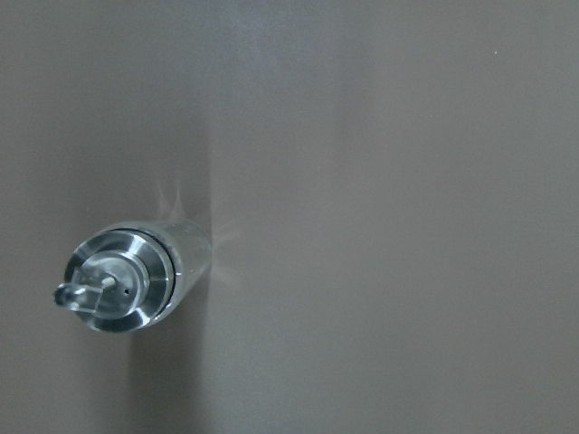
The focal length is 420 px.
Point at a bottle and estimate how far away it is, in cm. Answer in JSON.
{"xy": [129, 275], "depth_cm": 20.3}
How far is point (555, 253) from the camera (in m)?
0.405
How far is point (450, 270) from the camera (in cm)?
39.5
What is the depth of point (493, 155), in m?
0.398
